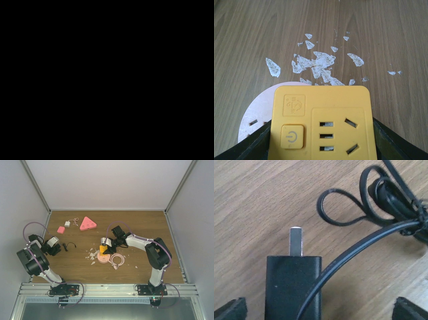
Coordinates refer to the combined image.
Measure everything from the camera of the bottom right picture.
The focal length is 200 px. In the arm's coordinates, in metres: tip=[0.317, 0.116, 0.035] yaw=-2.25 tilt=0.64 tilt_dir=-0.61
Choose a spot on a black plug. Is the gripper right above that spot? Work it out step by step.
Black plug: pixel (292, 311)
Spot straight below the gripper: (318, 310)
Error right in the picture ≈ -0.010 m
Error up in the picture ≈ 0.002 m
Picture right, in the arm's axes = (cos(yaw), sin(yaw)) = (cos(-2.25), sin(-2.25)) = (-0.628, -0.778)
Picture up, in the arm's axes = (-sin(yaw), cos(yaw)) = (0.778, -0.628)
Move = error right × picture right + error up × picture up = -0.010 × (-0.628, -0.778) + 0.002 × (0.778, -0.628) = (0.008, 0.007) m
New position = tip + move = (0.317, 0.116) + (0.008, 0.007) = (0.325, 0.123) m
Distance to move = √(0.008² + 0.007²) = 0.011 m
Lined up (within 0.02 m)? 0.011 < 0.02, so yes
